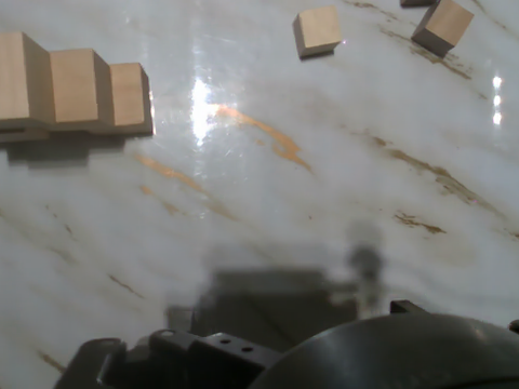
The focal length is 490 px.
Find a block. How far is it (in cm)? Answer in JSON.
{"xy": [317, 23], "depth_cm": 39.2}
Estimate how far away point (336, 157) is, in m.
0.425
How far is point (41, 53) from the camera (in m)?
0.310
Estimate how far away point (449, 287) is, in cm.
42.8
